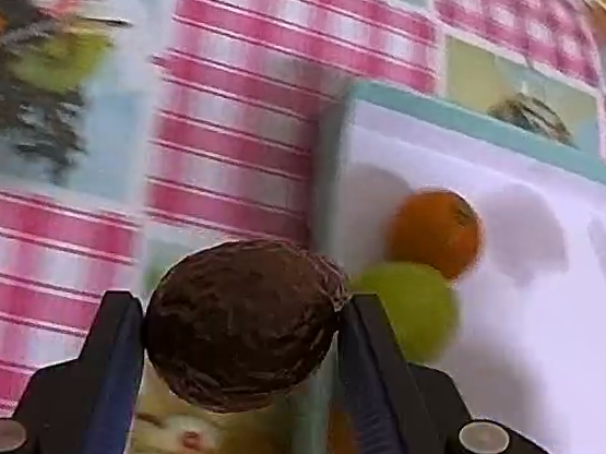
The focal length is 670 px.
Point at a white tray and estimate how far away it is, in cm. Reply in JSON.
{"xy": [572, 228], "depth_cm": 30.2}
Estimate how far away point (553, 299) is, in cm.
27.9
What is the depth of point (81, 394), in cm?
8.1
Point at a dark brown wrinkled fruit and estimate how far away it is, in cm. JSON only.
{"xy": [245, 323], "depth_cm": 11.3}
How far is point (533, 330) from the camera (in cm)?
26.7
